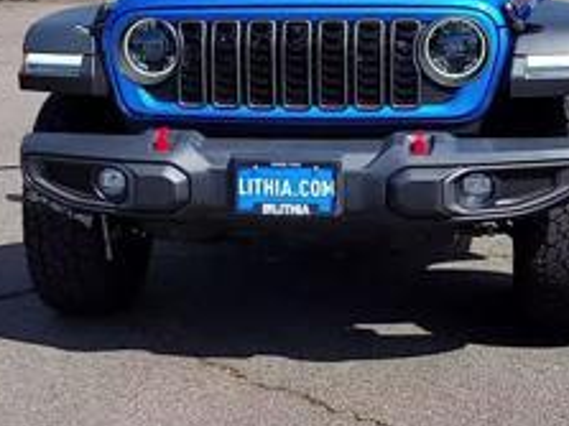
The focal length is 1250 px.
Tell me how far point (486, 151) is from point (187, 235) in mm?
995

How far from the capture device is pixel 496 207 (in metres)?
3.74

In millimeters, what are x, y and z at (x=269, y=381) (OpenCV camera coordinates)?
(-50, 550, 4151)

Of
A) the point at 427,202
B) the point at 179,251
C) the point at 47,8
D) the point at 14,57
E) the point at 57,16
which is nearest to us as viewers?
the point at 427,202

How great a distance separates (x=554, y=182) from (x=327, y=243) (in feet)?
2.46

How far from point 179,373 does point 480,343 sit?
1067mm

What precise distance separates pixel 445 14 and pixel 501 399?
1218 millimetres

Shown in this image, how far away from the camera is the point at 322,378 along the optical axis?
417 cm

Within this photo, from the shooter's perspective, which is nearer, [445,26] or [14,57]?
[445,26]

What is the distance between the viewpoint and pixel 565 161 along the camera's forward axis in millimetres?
3736

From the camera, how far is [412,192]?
12.1ft

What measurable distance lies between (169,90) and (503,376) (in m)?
1.44

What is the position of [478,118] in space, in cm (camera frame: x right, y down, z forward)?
(62, -30, 394)

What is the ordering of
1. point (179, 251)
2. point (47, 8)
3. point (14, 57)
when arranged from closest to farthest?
point (179, 251), point (14, 57), point (47, 8)

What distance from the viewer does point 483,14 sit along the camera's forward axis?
385cm

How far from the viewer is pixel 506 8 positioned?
3.90 metres

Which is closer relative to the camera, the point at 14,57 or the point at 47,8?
the point at 14,57

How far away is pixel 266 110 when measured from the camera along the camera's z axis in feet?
13.0

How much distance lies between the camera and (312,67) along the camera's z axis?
12.8ft

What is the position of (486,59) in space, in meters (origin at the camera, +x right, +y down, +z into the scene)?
(0.63, -0.48, 3.87)

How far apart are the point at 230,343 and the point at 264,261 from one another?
3.47 ft

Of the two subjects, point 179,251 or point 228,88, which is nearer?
point 228,88

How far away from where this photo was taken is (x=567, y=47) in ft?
12.7
